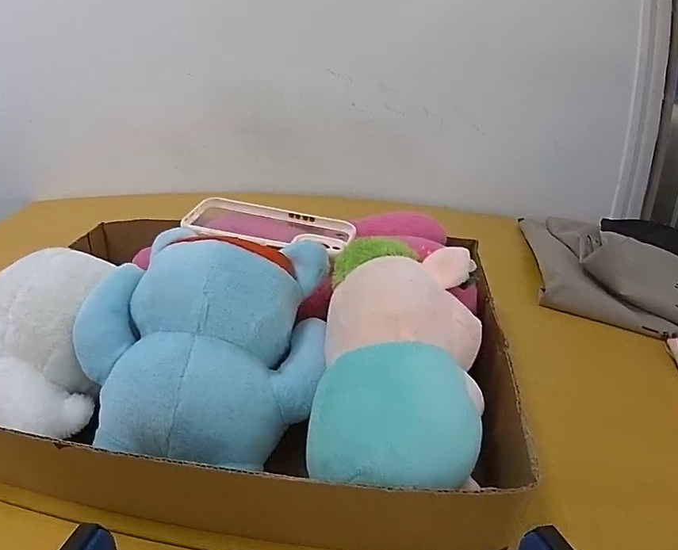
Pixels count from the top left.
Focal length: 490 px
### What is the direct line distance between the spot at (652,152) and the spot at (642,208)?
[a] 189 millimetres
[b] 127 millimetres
b

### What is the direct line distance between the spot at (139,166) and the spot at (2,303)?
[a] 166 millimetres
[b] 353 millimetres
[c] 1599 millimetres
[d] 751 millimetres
d

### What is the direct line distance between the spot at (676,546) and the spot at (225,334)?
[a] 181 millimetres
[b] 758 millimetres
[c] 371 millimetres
c

